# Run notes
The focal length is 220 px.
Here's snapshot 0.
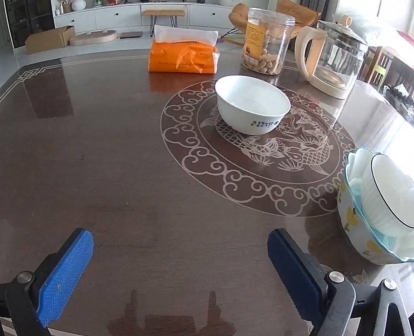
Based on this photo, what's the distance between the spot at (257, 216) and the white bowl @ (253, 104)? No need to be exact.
Roughly 19 cm
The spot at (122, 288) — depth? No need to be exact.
Roughly 16 cm
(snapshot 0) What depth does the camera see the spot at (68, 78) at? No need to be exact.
Roughly 39 cm
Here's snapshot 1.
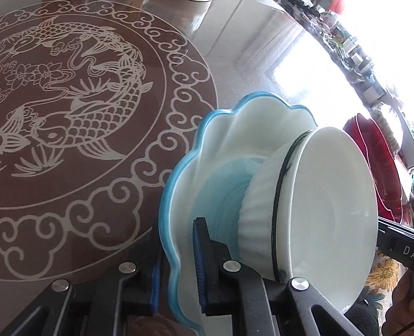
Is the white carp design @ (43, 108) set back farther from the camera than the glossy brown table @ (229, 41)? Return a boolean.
False
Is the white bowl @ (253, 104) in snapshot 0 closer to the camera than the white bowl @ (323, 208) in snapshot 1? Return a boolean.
False
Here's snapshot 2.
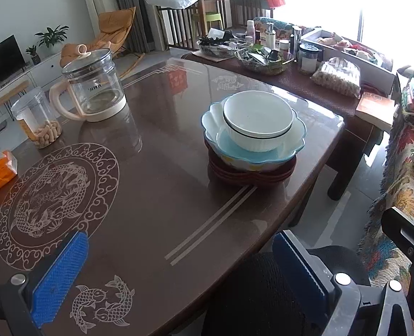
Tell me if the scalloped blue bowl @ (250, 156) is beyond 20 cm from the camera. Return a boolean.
True
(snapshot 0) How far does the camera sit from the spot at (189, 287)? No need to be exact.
Roughly 17 cm
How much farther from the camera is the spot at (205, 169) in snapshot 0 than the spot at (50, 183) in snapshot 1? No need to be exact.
14 cm
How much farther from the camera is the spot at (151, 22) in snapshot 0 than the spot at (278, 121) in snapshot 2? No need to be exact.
183 cm
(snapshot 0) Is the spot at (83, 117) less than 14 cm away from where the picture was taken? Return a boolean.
False
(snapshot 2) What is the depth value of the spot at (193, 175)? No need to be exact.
Roughly 40 cm
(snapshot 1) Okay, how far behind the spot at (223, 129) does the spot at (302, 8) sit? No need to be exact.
Roughly 52 cm
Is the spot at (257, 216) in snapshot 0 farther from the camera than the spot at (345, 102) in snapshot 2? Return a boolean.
False
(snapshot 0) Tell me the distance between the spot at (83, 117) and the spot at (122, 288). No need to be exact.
Roughly 26 cm
